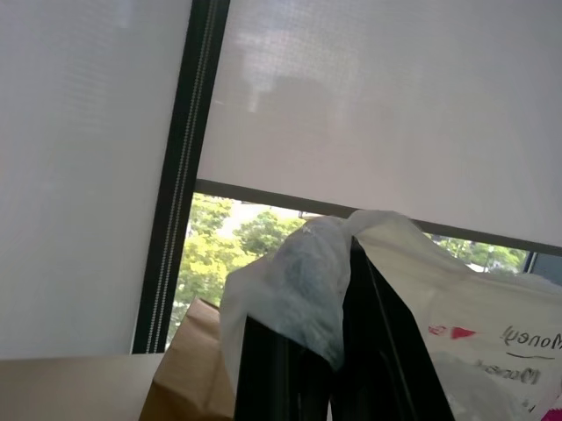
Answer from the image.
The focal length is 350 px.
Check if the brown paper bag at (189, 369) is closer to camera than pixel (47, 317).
Yes

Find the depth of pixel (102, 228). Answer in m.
0.669 m.

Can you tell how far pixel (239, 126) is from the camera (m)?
Looks like 0.758 m.

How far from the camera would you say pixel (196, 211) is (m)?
0.813 m, roughly.

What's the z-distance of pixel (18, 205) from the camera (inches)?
Roughly 22.0 in.

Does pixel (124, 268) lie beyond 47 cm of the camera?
Yes

